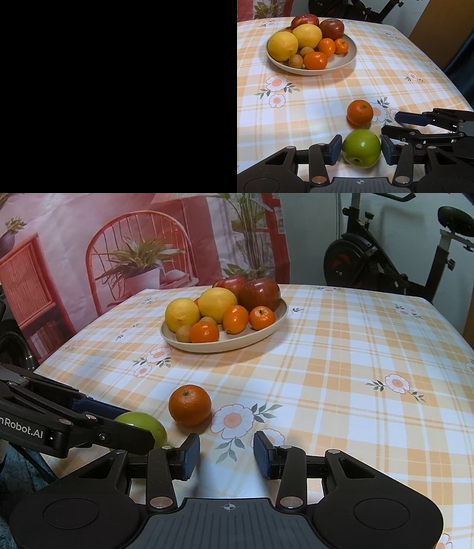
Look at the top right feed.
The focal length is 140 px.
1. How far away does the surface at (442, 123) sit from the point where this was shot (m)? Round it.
Approx. 0.18 m
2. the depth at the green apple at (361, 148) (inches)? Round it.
Approx. 5 in
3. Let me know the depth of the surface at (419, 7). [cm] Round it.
Approx. 107 cm
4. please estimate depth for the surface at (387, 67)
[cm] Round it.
Approx. 34 cm
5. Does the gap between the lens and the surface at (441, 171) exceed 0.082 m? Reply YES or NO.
NO
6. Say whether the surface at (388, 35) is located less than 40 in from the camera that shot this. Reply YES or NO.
YES
